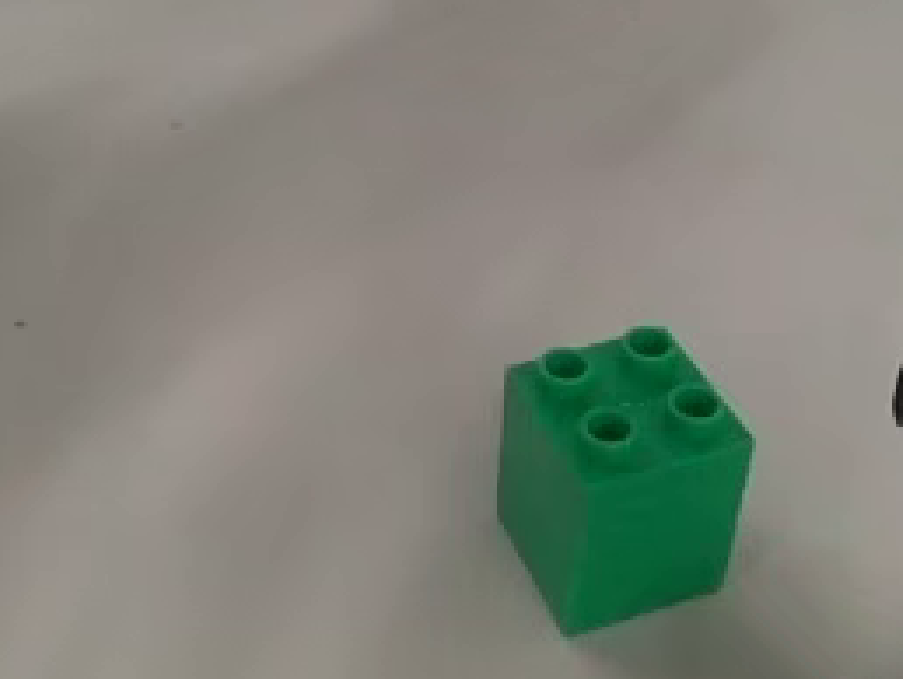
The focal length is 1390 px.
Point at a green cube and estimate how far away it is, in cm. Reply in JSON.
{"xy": [621, 446], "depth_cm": 22.4}
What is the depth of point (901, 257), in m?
0.326
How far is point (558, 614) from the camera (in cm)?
24.8
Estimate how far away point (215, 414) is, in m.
0.290
